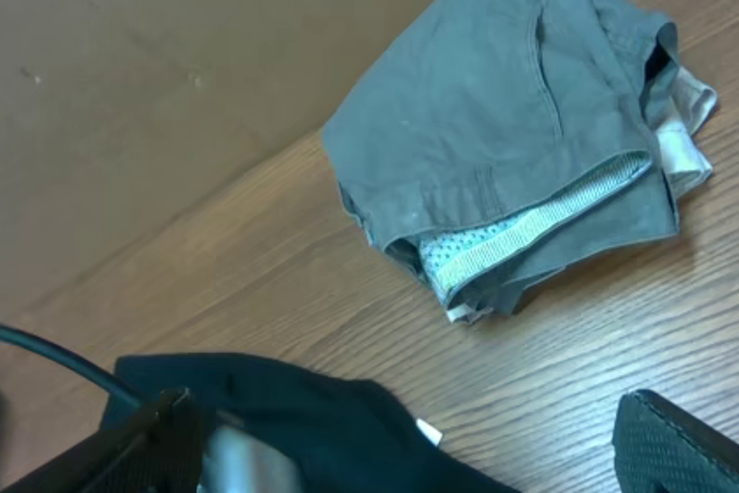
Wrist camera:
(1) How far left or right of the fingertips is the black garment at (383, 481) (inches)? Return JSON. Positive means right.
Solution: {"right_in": -0.8}
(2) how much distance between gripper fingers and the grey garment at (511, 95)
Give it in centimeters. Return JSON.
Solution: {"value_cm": 39.5}
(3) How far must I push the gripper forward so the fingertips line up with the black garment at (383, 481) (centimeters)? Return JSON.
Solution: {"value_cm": 25.8}
